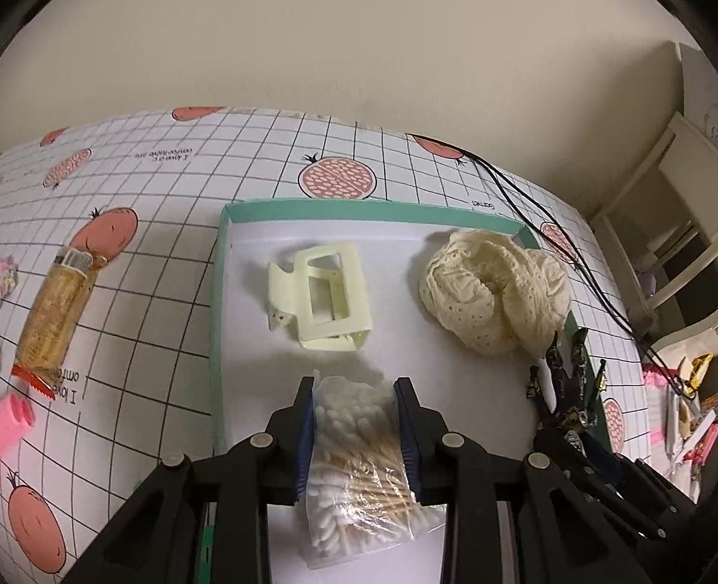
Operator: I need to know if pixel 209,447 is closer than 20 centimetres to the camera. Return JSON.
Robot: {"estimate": true}
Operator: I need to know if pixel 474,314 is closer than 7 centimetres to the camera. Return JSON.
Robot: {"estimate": false}
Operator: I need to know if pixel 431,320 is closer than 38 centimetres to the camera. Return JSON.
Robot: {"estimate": true}
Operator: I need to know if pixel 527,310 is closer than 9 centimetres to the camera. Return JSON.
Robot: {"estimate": false}
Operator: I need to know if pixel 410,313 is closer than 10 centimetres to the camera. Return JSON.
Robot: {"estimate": false}
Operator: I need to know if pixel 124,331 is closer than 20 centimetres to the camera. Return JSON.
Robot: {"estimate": true}
